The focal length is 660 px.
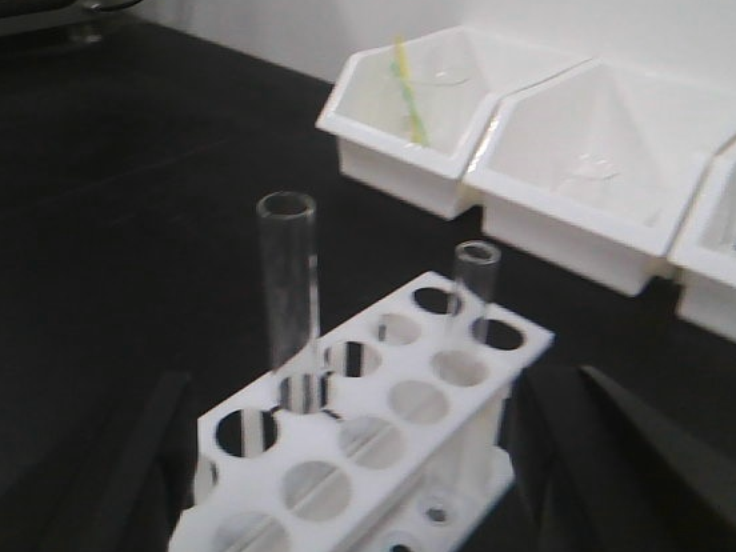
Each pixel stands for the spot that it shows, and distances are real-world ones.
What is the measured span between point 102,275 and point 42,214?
11.7 cm

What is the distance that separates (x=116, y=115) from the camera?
77.1cm

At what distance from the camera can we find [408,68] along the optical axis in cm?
65.1

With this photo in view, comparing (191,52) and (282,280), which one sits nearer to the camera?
(282,280)

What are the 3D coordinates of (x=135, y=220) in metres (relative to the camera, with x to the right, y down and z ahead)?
(-0.204, -0.049, 0.574)

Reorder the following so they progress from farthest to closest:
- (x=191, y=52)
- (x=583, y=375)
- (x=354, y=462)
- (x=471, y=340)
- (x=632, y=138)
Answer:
(x=191, y=52)
(x=632, y=138)
(x=471, y=340)
(x=354, y=462)
(x=583, y=375)

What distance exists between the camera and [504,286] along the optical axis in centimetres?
52.2

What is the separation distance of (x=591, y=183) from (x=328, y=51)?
0.398 meters

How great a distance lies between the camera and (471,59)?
72.8 centimetres

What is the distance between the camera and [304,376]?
255mm

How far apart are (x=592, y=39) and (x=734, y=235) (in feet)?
0.819

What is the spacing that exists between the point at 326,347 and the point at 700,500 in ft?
0.704

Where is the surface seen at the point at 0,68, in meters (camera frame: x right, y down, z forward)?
(-0.486, -0.275, 0.858)

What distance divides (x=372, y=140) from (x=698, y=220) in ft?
0.869

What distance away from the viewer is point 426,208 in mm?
604

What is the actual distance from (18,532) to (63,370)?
1.225ft

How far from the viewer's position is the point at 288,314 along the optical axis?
0.222 m

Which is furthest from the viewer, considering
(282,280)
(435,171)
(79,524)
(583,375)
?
(435,171)

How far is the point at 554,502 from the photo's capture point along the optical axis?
9.2 cm

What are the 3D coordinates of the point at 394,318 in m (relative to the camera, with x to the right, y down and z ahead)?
(0.012, 0.020, 0.310)

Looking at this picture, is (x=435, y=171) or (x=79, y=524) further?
(x=435, y=171)

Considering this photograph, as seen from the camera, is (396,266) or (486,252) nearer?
(486,252)

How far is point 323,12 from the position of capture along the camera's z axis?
2.772 feet
